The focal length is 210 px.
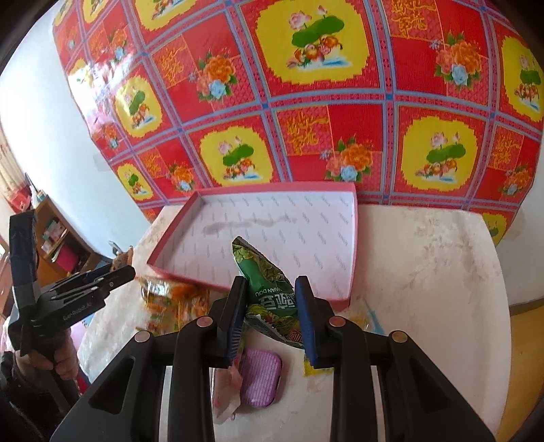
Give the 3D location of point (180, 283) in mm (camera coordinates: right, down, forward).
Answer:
(-108, 66, 224)

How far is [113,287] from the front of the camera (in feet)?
0.536

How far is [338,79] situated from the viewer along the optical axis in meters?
0.176

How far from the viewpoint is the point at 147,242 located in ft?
1.172

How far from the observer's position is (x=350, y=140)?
0.750 ft

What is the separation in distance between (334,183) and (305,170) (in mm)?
44

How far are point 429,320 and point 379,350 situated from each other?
0.493ft

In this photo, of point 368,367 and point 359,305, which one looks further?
point 359,305

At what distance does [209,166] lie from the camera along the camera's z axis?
325 mm

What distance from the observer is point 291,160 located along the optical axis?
27.8cm

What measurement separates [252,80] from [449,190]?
0.305 m

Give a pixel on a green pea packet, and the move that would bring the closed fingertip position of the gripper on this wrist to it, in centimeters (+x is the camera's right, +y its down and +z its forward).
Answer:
(269, 282), offset (-0.3, -0.6, -1.6)

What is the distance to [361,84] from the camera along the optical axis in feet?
0.560

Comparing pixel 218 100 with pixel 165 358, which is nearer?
pixel 165 358

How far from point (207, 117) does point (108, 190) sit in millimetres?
488

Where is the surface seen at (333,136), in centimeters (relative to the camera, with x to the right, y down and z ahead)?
(7.4, -11.2, 23.3)

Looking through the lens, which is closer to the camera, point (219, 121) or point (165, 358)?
point (165, 358)

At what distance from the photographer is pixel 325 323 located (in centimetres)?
7.8
